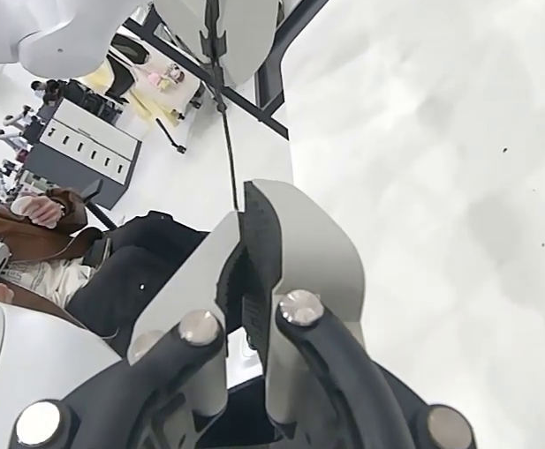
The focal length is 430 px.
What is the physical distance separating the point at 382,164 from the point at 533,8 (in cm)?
13.3

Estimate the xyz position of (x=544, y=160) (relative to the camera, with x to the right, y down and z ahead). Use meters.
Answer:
(0.129, -0.028, 0.207)

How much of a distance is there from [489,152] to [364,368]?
19.8cm

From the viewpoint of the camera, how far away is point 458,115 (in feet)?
0.858

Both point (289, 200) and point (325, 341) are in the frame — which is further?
point (289, 200)

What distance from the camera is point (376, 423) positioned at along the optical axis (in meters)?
0.067

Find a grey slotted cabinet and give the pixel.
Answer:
(87, 145)

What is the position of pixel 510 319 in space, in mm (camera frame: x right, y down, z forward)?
(100, 42, 189)

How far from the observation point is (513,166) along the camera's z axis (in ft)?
0.718

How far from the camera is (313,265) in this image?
9.6cm

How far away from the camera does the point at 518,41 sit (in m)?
0.249

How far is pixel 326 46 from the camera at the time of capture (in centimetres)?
44.9

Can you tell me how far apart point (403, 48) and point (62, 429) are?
1.135ft

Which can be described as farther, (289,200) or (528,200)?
(528,200)

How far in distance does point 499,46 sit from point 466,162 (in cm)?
8.4

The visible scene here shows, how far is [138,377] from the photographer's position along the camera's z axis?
7.5 centimetres

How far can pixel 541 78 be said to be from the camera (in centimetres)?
22.6
